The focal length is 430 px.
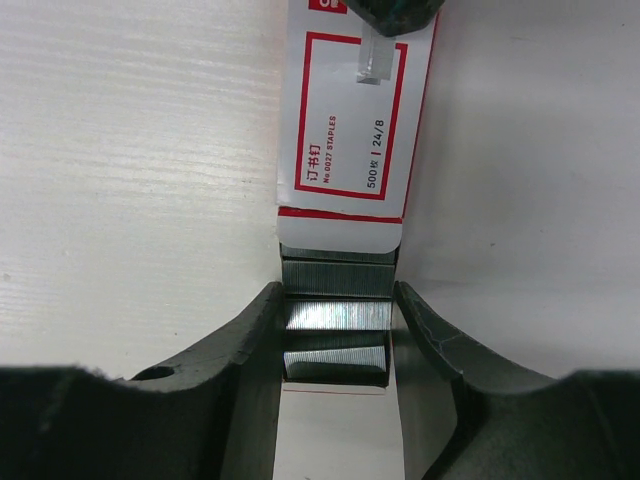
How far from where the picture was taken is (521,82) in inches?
4.81

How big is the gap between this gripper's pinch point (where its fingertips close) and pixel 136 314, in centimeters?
7.6

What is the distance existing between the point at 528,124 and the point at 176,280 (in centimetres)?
12.7

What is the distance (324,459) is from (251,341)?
0.119 metres

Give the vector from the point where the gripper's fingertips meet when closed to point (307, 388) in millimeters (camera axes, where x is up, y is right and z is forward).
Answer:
(-36, -11, 5)

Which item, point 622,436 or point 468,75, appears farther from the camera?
point 468,75

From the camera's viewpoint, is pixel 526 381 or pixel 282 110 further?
pixel 282 110

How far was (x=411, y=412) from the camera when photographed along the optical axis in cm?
9.7

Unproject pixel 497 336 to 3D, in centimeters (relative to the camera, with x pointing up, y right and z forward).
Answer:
(-3.6, 6.6, 15.6)

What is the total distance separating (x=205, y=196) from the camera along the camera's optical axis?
0.142 m

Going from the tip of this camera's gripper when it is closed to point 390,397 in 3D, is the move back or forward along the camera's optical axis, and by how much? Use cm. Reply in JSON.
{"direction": "forward", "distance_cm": 2.0}

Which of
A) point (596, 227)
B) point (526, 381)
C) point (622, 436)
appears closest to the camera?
point (622, 436)

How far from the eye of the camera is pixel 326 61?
11.1 cm

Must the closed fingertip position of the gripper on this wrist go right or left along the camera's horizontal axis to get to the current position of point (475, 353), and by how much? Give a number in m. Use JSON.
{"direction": "right", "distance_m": 0.024}

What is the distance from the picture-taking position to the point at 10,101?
5.31 inches

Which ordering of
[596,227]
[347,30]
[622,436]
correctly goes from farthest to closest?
1. [596,227]
2. [347,30]
3. [622,436]

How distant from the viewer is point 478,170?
13.3 cm

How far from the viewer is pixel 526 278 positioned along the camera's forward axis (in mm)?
146

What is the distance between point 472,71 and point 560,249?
6.7cm

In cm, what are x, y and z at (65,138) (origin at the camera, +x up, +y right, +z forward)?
(3.2, -7.9, 13.8)

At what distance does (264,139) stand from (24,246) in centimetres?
9.3

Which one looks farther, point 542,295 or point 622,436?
point 542,295

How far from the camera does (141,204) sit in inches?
5.71

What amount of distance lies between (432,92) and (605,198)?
0.218 feet

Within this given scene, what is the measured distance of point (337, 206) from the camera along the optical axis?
12.6 cm

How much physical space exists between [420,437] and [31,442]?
0.237 feet

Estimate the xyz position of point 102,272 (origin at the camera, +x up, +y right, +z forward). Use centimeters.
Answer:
(-1.1, -7.6, 15.6)
